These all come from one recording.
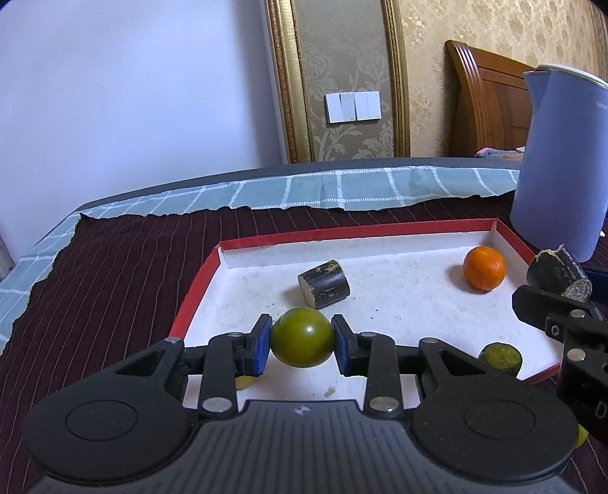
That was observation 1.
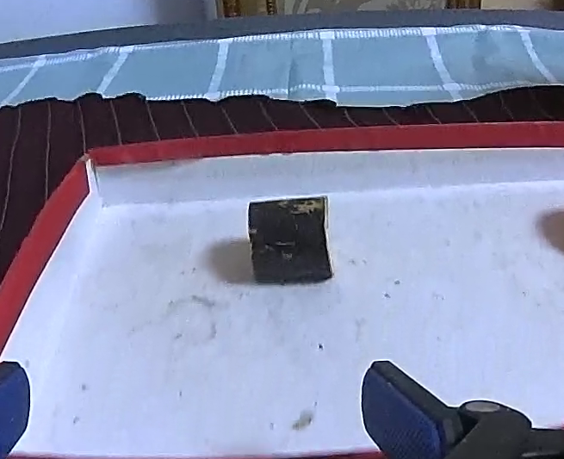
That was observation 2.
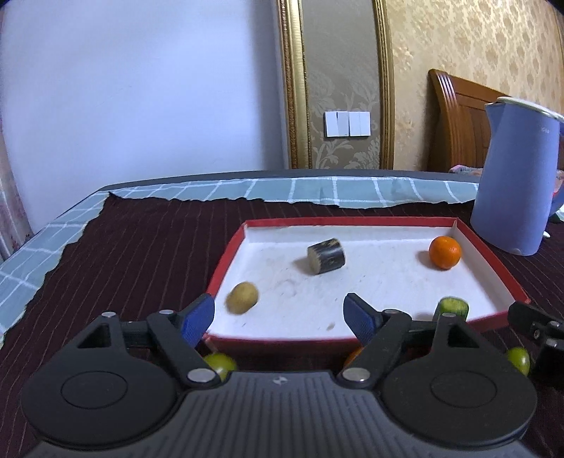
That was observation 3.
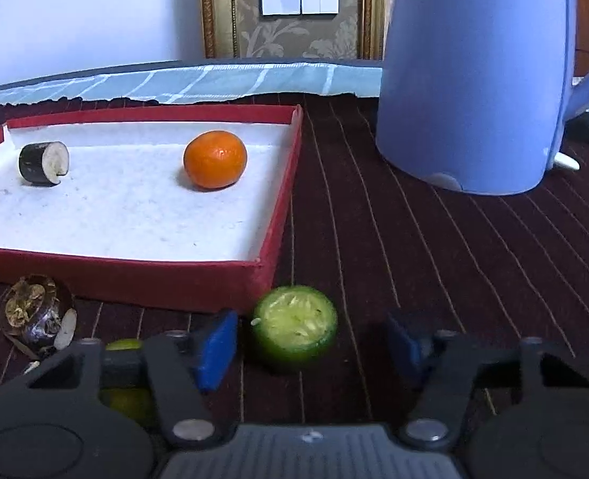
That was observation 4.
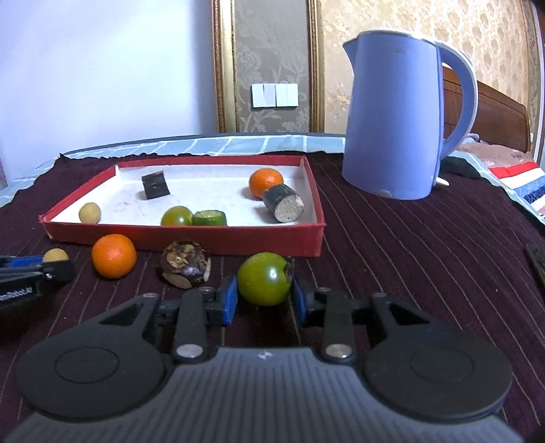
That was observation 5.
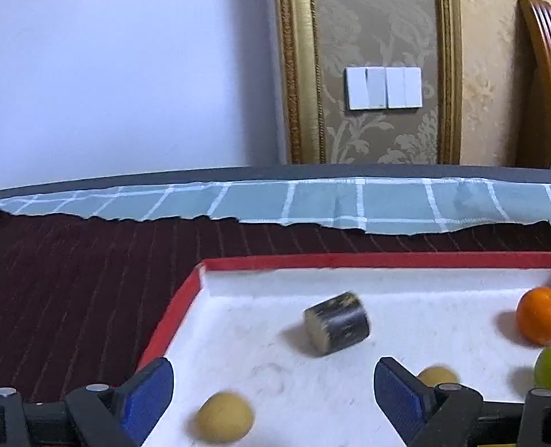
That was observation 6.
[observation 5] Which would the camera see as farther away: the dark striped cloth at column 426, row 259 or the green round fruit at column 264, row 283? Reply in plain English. Measured from the camera, the farther of the dark striped cloth at column 426, row 259 and the green round fruit at column 264, row 283 is the dark striped cloth.
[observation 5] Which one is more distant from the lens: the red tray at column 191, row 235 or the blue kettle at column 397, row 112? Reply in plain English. Of the pair the red tray at column 191, row 235 and the blue kettle at column 397, row 112, the one farther out is the blue kettle.
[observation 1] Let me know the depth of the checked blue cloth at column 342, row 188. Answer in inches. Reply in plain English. The checked blue cloth at column 342, row 188 has a depth from the camera of 18.0 in.
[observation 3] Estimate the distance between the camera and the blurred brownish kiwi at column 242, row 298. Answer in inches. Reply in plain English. By my estimate, the blurred brownish kiwi at column 242, row 298 is 9.8 in from the camera.
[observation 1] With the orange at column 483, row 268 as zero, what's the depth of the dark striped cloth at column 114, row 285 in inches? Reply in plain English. The depth gap between the orange at column 483, row 268 and the farther dark striped cloth at column 114, row 285 is 3.6 in.
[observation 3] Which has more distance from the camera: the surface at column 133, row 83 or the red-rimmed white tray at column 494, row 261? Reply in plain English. Given the red-rimmed white tray at column 494, row 261 and the surface at column 133, row 83, the farther one from the lens is the surface at column 133, row 83.
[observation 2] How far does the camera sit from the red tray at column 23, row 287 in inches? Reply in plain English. The red tray at column 23, row 287 has a depth from the camera of 9.5 in.
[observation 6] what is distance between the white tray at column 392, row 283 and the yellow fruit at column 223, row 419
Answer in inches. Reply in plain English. The distance of the white tray at column 392, row 283 from the yellow fruit at column 223, row 419 is about 7.0 in.
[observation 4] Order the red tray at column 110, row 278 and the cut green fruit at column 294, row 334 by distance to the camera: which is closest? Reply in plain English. Between the red tray at column 110, row 278 and the cut green fruit at column 294, row 334, the one more in the foreground is the cut green fruit.
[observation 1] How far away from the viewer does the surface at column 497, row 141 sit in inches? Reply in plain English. The camera's distance to the surface at column 497, row 141 comes out to 32.4 in.
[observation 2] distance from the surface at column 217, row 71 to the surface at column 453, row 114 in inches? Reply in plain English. Taking depth into account, the surface at column 217, row 71 and the surface at column 453, row 114 are 7.9 in apart.
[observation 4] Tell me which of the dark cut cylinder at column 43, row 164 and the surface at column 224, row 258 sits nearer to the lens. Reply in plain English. Of the dark cut cylinder at column 43, row 164 and the surface at column 224, row 258, the lower depth value goes to the surface at column 224, row 258.
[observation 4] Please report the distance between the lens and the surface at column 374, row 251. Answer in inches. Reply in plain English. The camera sees the surface at column 374, row 251 at a depth of 8.3 in.
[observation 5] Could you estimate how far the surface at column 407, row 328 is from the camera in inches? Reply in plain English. The depth of the surface at column 407, row 328 is 2.4 in.
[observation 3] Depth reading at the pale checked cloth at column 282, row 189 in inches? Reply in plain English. The depth of the pale checked cloth at column 282, row 189 is 21.4 in.
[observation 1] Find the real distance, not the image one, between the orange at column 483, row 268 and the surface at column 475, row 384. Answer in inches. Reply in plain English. The real-world distance between the orange at column 483, row 268 and the surface at column 475, row 384 is approximately 7.6 in.
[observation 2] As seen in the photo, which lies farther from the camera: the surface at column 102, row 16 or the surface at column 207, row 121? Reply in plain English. Seen from the camera, of the surface at column 102, row 16 and the surface at column 207, row 121 the further one is the surface at column 102, row 16.
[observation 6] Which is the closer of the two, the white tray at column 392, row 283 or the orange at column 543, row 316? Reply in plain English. Between the orange at column 543, row 316 and the white tray at column 392, row 283, the nearer to the camera turns out to be the orange.
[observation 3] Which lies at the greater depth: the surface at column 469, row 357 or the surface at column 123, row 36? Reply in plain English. When the surface at column 469, row 357 and the surface at column 123, row 36 are compared by camera distance, the farther is the surface at column 123, row 36.
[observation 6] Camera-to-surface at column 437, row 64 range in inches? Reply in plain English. The depth at the surface at column 437, row 64 is 33.3 in.
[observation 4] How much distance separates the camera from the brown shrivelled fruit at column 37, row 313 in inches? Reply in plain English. The brown shrivelled fruit at column 37, row 313 sits 5.9 in from the camera.
